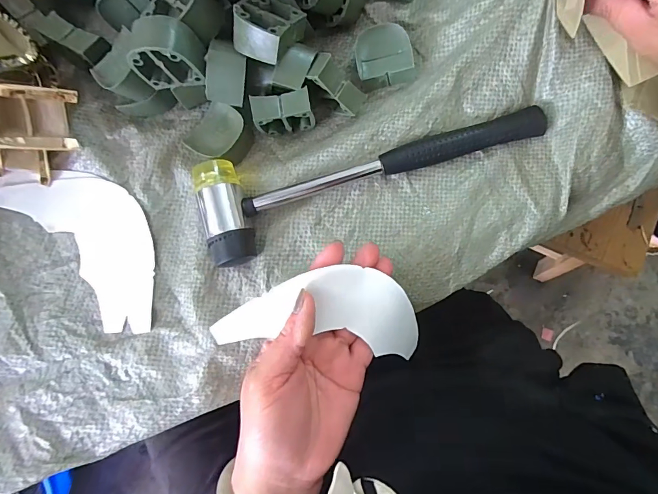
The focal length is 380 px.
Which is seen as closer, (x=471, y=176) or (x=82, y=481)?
(x=471, y=176)

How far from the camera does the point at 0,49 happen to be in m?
0.294

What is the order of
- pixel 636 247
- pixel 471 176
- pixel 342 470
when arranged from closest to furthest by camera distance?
1. pixel 342 470
2. pixel 471 176
3. pixel 636 247

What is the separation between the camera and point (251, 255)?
298 millimetres

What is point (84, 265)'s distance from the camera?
1.059ft

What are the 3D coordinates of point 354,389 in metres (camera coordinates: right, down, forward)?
(0.020, 0.100, 0.279)

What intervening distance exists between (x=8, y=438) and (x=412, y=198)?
0.343 m

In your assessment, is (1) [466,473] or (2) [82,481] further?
(2) [82,481]

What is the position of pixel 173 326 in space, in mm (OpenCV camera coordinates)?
(-115, 59, 309)

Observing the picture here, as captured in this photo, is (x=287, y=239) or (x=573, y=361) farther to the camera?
(x=573, y=361)

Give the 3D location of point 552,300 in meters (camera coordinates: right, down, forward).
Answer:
(0.578, 0.137, 0.939)

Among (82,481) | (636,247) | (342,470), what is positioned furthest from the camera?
(82,481)

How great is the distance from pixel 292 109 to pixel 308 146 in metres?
0.035

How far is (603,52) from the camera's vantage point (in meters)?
0.253

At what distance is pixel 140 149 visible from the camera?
323 millimetres

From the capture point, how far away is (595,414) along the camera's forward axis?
0.366 meters

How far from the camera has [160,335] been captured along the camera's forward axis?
30.9 centimetres

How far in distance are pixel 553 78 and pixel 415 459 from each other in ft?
1.021

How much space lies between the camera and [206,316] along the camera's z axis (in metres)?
0.303

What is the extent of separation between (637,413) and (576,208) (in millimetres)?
270

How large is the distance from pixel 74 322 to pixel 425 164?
294mm

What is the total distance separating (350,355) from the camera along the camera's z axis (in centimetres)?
27.9

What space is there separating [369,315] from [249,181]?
0.472 feet
